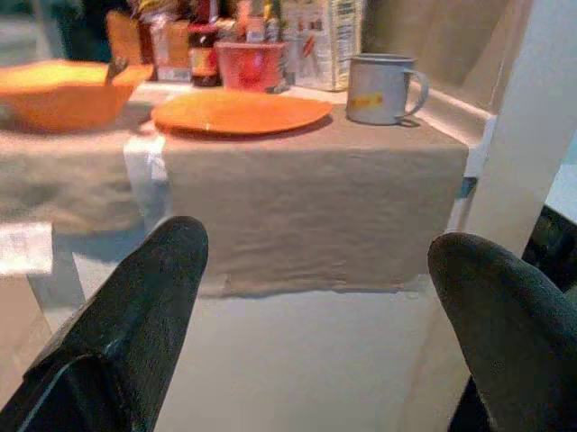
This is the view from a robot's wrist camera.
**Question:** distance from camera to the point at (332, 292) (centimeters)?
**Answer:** About 49.2 cm from the camera.

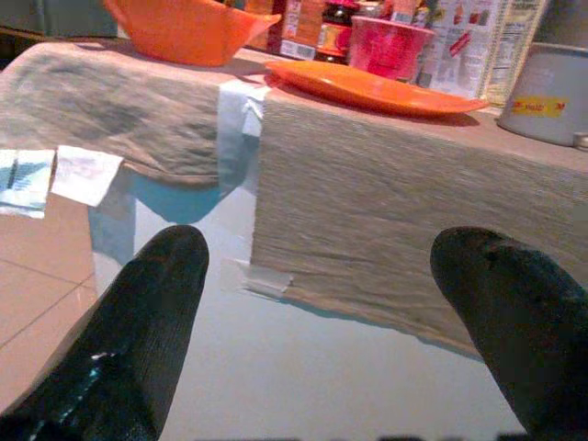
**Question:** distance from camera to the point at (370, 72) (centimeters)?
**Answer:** About 53.4 cm from the camera.

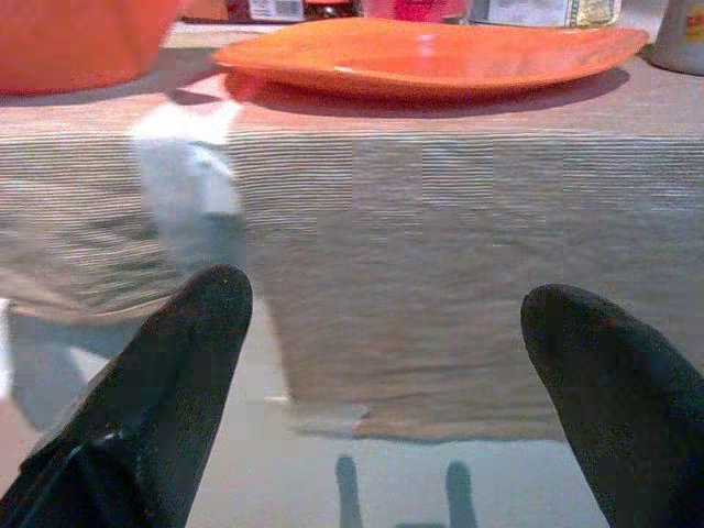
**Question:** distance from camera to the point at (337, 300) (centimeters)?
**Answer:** About 20.9 cm from the camera.

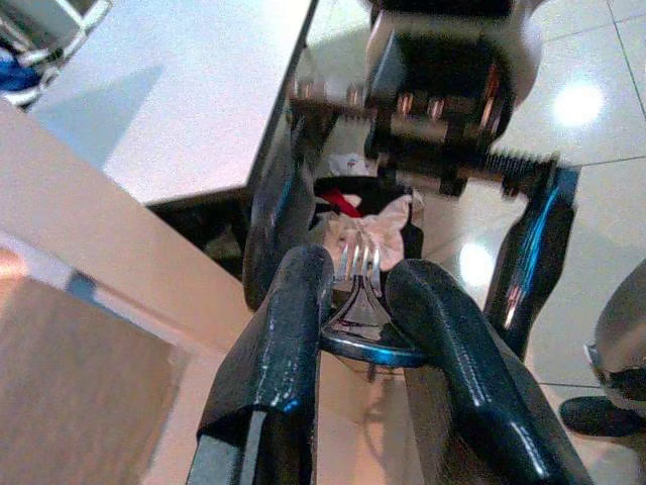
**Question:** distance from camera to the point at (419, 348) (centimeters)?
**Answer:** About 7.8 cm from the camera.

